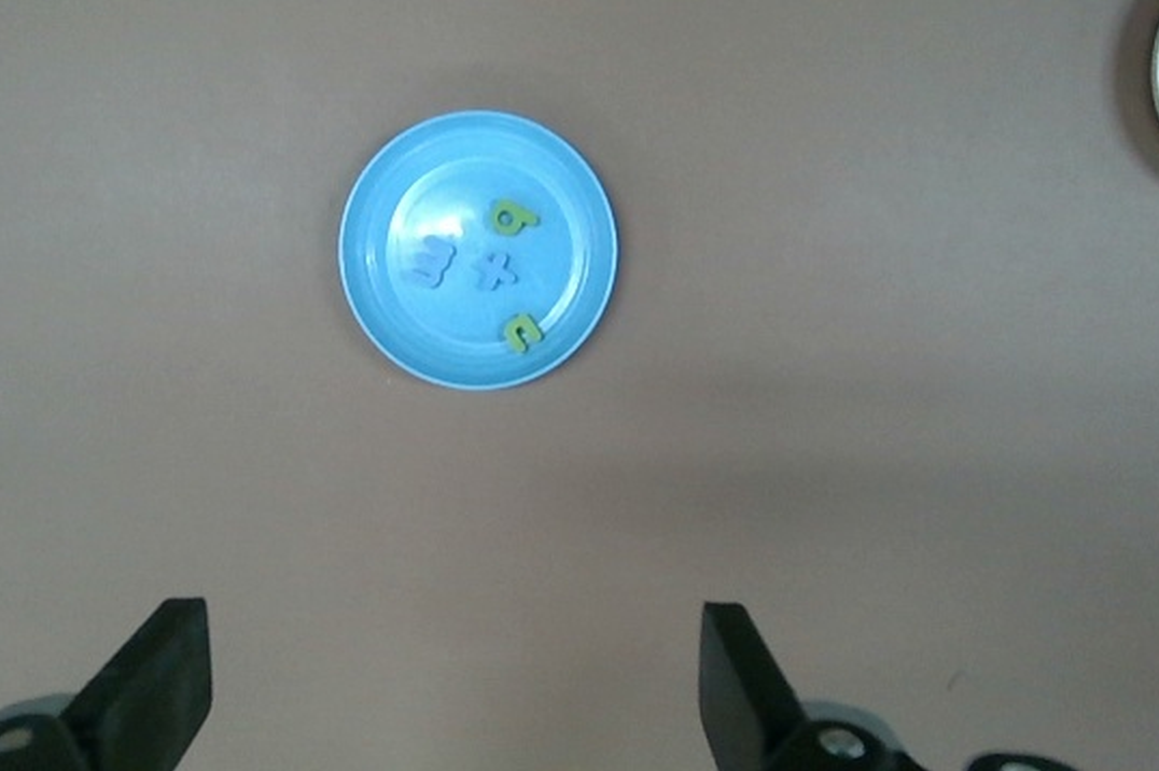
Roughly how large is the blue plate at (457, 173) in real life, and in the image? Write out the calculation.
Real size ≈ 20.0 cm
Opposite edges: (479, 110), (479, 390)
Size in pixels = 390 - 110 = 280 px
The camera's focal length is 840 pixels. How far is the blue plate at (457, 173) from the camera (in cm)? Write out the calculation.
Depth = focal length · real size / size in pixels = 840 · 20.0 / 280 = 60.0 cm
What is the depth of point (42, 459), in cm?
63.7
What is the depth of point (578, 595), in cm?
64.4
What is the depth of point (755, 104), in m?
0.614
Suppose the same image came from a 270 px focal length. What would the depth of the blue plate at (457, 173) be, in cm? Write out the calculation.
Depth = focal length · real size / size in pixels = 270 · 20.0 / 280 = 19.3 cm
